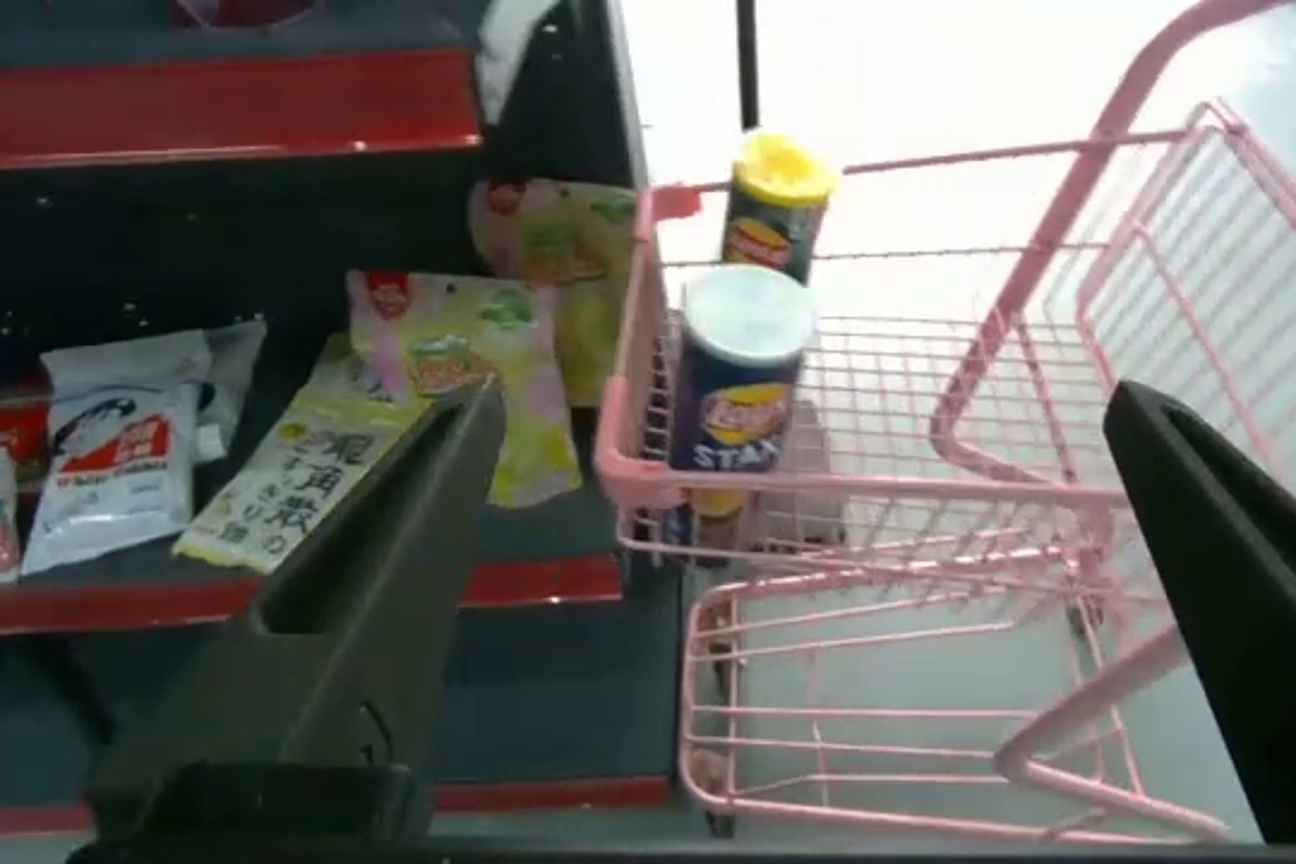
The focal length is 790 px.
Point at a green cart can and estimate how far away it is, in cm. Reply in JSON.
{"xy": [776, 205], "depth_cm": 48.1}
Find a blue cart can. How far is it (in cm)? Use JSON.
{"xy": [742, 361], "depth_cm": 38.2}
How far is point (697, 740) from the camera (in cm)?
94.0
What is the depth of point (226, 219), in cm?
73.8
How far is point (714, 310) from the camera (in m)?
0.39
